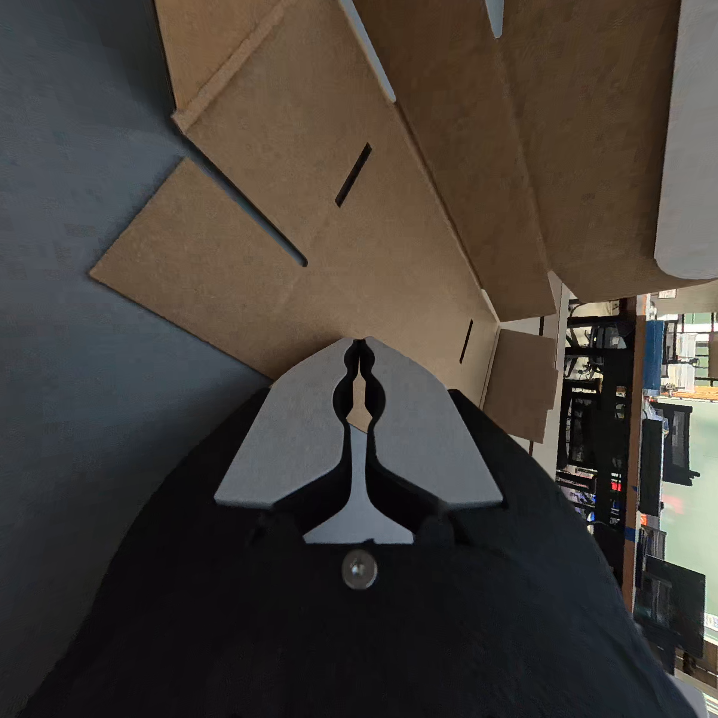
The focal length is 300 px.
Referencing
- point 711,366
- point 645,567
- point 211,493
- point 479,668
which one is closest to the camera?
point 479,668

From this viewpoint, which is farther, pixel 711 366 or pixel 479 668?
pixel 711 366

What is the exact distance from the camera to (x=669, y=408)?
1.754m

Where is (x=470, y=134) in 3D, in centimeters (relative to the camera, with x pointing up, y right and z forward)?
(11.7, 5.8, 15.8)

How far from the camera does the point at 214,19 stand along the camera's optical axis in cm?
9.6

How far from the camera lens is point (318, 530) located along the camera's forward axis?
0.453ft

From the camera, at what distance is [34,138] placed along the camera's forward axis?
0.072 metres

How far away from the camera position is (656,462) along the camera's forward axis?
130.9 centimetres

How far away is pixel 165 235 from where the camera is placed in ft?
0.298

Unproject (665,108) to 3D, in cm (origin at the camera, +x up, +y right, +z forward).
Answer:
(10.2, 12.4, 12.2)

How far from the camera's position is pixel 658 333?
49.80 inches

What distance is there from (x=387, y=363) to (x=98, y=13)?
12.5 cm

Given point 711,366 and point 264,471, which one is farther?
point 711,366

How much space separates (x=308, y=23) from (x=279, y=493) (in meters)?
0.171

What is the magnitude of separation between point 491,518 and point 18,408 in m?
0.109

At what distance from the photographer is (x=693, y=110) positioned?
118 millimetres

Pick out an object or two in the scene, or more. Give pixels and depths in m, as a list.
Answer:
- raised panels (582, 155): 0.147 m
- flat slotted panel (303, 233): 0.124 m

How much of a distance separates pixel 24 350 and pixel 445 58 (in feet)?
0.622
